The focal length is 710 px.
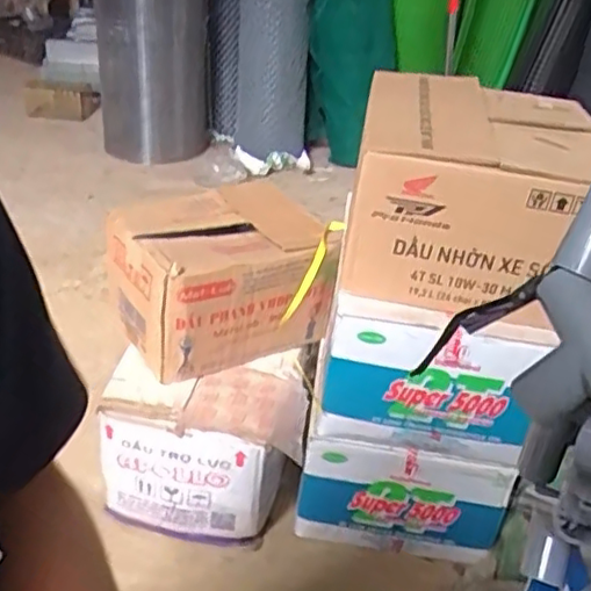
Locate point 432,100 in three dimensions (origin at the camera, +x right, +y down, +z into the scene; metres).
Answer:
(0.233, -0.332, 1.205)

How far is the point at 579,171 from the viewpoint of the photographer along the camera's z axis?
0.976 m

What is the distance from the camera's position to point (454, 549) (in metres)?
1.265

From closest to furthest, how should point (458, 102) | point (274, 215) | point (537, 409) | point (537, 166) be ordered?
point (537, 409)
point (537, 166)
point (458, 102)
point (274, 215)

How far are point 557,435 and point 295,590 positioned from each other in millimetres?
853

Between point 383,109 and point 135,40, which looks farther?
point 135,40

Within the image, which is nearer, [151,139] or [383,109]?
[383,109]

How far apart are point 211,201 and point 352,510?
62.2 cm

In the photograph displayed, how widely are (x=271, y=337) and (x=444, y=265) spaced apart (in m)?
0.387

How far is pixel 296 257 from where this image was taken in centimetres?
124.2

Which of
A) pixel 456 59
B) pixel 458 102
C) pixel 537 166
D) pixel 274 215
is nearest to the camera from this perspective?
pixel 537 166

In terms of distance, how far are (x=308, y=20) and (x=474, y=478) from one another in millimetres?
1834

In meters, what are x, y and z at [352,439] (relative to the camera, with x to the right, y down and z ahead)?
(0.094, 0.239, 1.180)

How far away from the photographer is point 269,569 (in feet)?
4.049

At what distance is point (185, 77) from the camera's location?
254.1 centimetres

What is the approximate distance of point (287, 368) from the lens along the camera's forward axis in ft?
4.332

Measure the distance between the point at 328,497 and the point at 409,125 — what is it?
2.099 feet

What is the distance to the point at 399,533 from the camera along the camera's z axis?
125.4 cm

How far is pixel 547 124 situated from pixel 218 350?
0.665 meters

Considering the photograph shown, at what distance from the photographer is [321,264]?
4.193ft

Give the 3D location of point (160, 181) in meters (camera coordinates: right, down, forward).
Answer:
(-0.477, -0.403, 2.485)

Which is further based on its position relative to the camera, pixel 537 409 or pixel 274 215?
pixel 274 215

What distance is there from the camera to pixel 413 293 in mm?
1095
